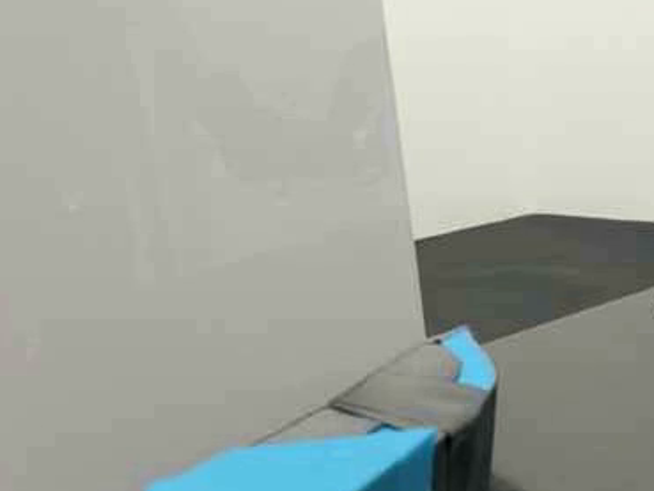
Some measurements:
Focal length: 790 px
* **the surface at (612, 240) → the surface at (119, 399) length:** 748mm
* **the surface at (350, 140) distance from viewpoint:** 357mm
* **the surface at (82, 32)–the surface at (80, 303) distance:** 97mm
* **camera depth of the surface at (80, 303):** 294mm
